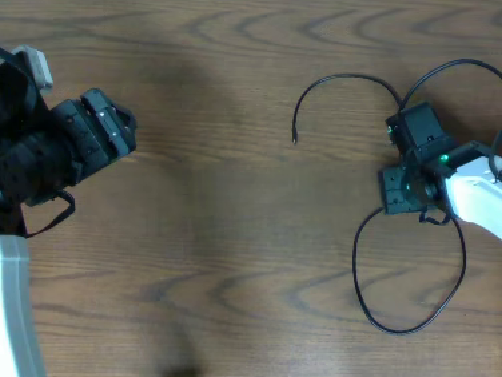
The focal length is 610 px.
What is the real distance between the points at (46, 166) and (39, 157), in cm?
1.0
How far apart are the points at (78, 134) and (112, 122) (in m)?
0.03
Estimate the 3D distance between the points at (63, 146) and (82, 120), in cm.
2.8
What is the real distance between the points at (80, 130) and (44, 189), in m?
0.06
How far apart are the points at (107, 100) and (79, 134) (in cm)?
4.3
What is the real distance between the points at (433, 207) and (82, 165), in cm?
48.3
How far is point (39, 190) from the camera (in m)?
0.51
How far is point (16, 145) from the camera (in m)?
0.49
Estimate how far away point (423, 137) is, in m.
0.73
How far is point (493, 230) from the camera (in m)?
0.61
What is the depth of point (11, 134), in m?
0.51
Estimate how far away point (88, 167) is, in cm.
55.8
